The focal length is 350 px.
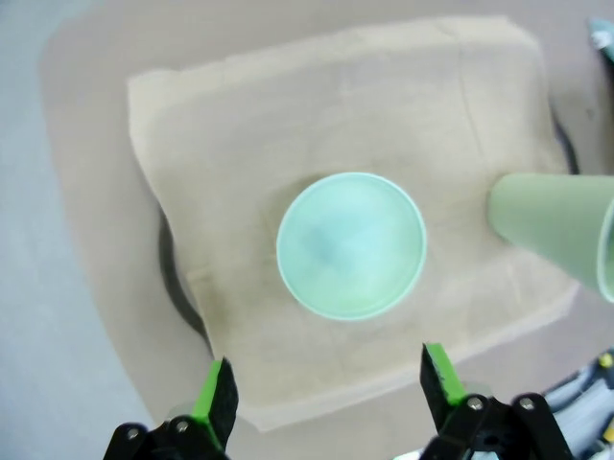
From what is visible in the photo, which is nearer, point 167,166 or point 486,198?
point 167,166

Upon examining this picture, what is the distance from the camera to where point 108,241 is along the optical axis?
0.298 m

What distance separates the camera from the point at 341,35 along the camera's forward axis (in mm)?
280

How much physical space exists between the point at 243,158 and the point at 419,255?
6.57 inches

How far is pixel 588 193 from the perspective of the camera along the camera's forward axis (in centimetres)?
17.2

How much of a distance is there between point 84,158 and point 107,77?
8.2 centimetres

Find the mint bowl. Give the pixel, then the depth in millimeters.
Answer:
(352, 244), 296 millimeters

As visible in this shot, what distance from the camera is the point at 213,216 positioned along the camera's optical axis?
29.7cm

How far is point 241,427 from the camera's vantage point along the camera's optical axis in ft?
1.120

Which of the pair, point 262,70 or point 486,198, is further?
point 486,198

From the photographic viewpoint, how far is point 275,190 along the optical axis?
29.6 centimetres

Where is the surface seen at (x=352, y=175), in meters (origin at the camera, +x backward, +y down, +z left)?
(-0.263, -0.046, -0.035)

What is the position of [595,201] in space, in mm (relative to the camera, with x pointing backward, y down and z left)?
(-163, -21, -180)

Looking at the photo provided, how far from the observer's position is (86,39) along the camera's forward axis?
260mm

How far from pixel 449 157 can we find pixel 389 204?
8.9 centimetres

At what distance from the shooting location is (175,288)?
0.902 feet

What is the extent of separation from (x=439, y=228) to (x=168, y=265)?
0.244m
